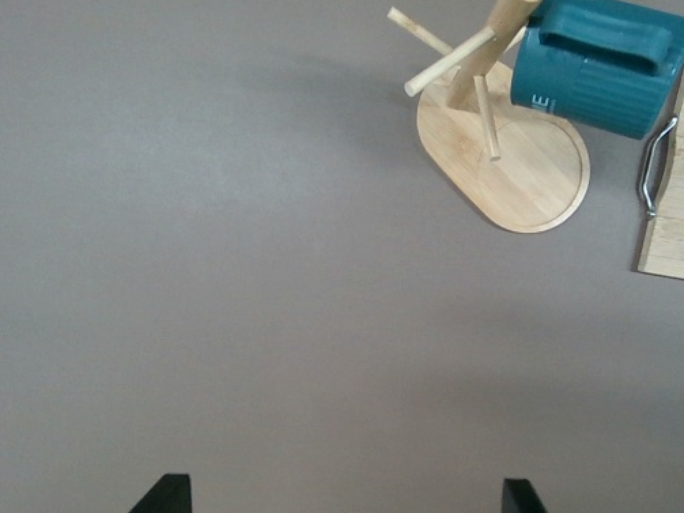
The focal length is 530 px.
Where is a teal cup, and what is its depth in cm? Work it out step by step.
Pixel: (599, 61)
Opposite edges: (524, 39), (673, 82)
Span in pixels = sqrt((673 - 524)^2 + (82 - 39)^2) = 155 px
Real span: about 9.5 cm
Depth = focal length * real span / span in pixels = 530 * 9.5 / 155 = 32.5 cm
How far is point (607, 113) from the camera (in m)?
0.343
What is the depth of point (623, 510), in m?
0.669
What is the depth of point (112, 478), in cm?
65.3
